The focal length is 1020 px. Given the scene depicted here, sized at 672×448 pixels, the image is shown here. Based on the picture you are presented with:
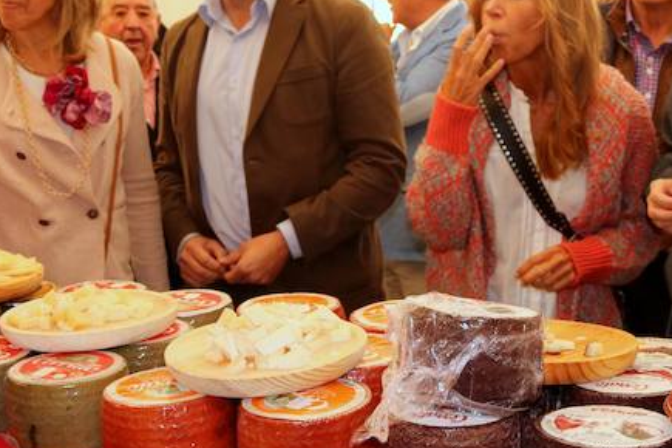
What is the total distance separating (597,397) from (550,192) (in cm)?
108

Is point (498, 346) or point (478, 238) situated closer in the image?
point (498, 346)

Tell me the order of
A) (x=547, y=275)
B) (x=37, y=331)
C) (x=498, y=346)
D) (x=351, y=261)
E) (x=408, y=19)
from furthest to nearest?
(x=408, y=19) → (x=351, y=261) → (x=547, y=275) → (x=37, y=331) → (x=498, y=346)

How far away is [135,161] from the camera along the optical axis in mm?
2766

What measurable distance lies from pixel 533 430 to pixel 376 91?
1.55 meters

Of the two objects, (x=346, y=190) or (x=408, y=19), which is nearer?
(x=346, y=190)

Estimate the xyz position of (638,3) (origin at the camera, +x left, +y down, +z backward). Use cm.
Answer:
(-99, -72, -325)

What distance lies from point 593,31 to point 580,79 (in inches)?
4.8

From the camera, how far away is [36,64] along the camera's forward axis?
2651 millimetres

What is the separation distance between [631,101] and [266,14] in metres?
1.01

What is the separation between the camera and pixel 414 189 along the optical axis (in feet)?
8.14

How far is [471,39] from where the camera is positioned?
2.44 meters

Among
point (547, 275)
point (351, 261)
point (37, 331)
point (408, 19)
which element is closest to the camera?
point (37, 331)

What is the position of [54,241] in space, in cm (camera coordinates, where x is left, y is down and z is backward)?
(71, 4, -262)

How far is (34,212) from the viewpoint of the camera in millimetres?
2620

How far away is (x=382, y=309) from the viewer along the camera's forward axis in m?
2.02

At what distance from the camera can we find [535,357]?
1443 millimetres

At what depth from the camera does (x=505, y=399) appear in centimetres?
142

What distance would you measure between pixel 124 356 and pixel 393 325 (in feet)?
1.81

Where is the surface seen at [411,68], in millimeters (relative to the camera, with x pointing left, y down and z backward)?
(-316, -647, -4188)

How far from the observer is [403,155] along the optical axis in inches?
111

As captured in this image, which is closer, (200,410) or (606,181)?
(200,410)

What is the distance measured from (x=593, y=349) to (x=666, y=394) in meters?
0.13
